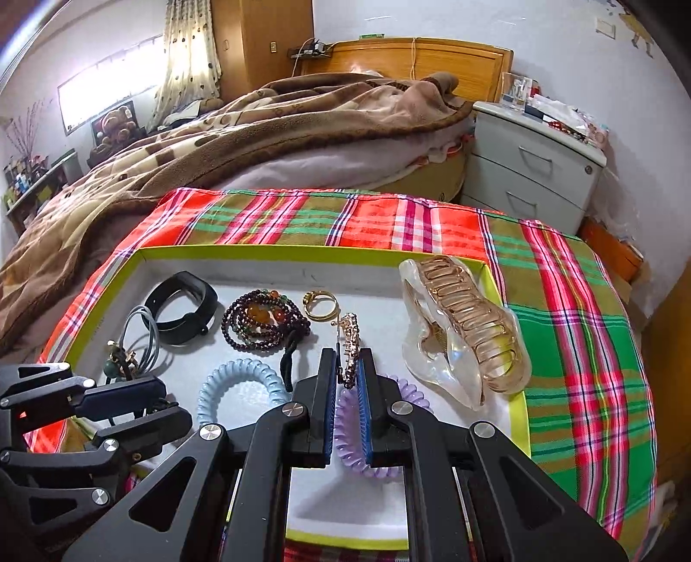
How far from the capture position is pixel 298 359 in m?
0.15

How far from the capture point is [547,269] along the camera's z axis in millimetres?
186

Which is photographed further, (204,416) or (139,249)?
(139,249)

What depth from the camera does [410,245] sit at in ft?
0.67

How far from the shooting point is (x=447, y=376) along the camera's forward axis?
0.389 feet

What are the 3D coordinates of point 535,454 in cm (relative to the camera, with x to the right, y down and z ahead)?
(10.5, 9.0, 9.6)

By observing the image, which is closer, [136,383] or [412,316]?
[136,383]

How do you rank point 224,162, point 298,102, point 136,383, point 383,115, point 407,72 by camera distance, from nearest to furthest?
point 136,383
point 224,162
point 383,115
point 298,102
point 407,72

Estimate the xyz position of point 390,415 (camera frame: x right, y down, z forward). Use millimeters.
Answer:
(14, 39, 76)

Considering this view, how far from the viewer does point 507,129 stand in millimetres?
511

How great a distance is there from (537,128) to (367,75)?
851 mm

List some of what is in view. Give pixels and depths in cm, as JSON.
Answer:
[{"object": "grey nightstand", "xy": [536, 169], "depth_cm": 51.3}, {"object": "gold rhinestone hair clip", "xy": [348, 342], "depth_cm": 12.7}, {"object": "plaid tablecloth", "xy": [570, 303], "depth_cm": 16.0}, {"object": "brown blanket", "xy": [242, 143], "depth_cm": 42.1}, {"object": "unmade bed", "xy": [268, 143], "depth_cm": 43.7}]

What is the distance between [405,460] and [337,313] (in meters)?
0.11

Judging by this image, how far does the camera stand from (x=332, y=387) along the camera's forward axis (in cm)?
9.2

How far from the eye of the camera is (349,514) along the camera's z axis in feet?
0.29

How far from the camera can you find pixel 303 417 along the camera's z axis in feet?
0.24

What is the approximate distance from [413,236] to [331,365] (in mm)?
145

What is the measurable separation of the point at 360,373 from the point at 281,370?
0.162 ft
